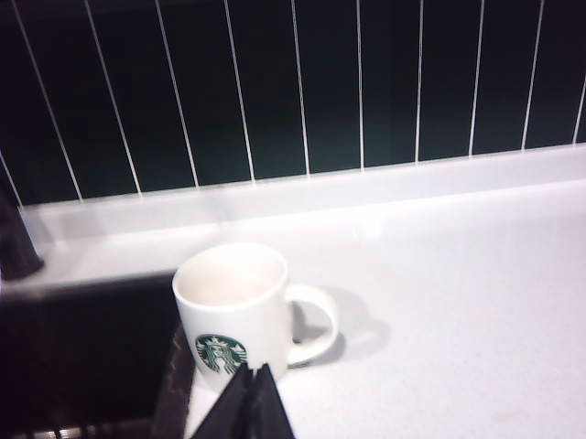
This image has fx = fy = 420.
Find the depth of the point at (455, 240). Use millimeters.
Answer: roughly 502 millimeters
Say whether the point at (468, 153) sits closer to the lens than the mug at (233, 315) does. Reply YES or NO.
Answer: NO
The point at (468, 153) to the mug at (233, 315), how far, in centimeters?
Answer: roughly 44.3 centimeters
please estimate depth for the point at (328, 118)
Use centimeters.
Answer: roughly 54.3 centimeters
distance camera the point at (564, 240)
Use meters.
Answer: roughly 0.484 meters
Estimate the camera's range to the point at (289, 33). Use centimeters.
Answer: roughly 49.3 centimeters
